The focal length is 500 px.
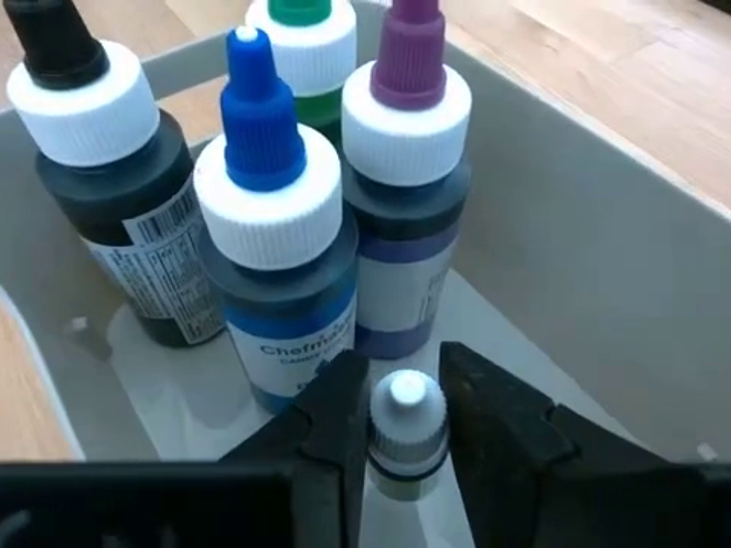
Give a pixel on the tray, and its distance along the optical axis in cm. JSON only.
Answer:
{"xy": [599, 261], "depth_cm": 13.6}

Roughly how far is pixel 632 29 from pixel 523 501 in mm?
334

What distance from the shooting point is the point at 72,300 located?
154 millimetres

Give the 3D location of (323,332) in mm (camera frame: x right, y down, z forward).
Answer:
(-10, 13, 113)

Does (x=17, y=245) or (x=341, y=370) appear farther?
(x=17, y=245)

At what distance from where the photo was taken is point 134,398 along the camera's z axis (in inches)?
6.41

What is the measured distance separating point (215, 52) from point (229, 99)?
0.083 meters

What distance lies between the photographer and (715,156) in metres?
0.242

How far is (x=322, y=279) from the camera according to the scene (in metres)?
0.100

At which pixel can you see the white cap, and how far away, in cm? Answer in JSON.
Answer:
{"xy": [404, 448], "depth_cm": 8.5}

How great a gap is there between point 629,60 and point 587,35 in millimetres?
31

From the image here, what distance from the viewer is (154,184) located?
11.7 centimetres

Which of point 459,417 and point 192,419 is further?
point 192,419

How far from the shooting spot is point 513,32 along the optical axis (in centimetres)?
30.2

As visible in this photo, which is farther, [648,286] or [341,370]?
[648,286]

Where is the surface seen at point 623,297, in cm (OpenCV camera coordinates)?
(7.0, 0.6, 13.4)

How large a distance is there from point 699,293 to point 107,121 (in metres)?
0.138

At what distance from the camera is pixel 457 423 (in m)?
0.091

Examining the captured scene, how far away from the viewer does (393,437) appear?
84 millimetres
